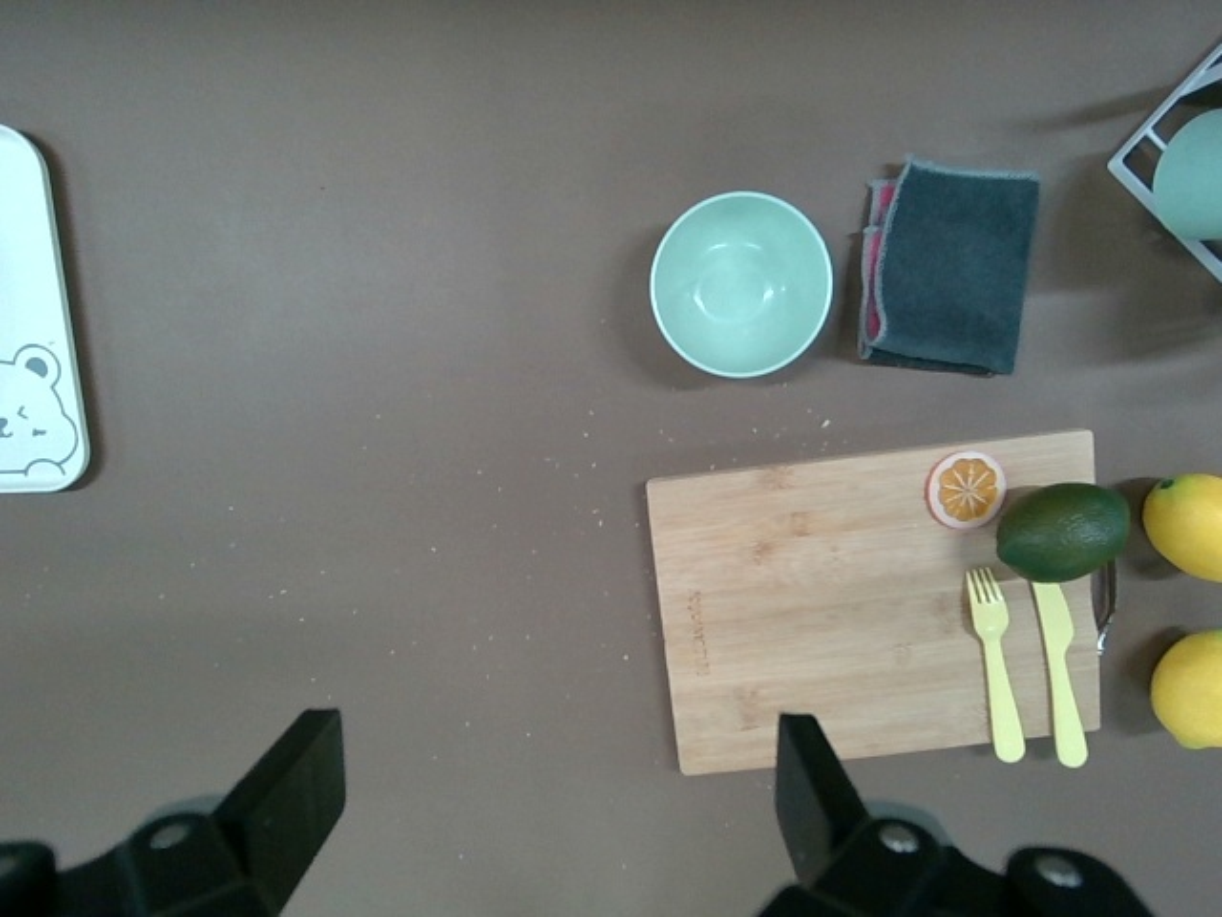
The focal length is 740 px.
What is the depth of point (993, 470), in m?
0.536
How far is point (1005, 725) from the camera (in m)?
0.564
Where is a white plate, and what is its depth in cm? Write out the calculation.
Pixel: (44, 444)
Edge pixels: (44, 163), (44, 490)
Apparent size = 490 - 163 = 327 px
Real size ~ 24.3 cm
Depth = focal length * real size / apparent size = 740 * 24.3 / 327 = 55.0 cm
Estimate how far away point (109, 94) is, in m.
0.530
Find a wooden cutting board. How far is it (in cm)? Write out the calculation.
Pixel: (812, 597)
Edge pixels: (868, 456), (902, 752)
Apparent size = sqrt((902 - 868)**2 + (752 - 456)**2) = 298 px
Real size ~ 23.7 cm
Depth = focal length * real size / apparent size = 740 * 23.7 / 298 = 58.9 cm
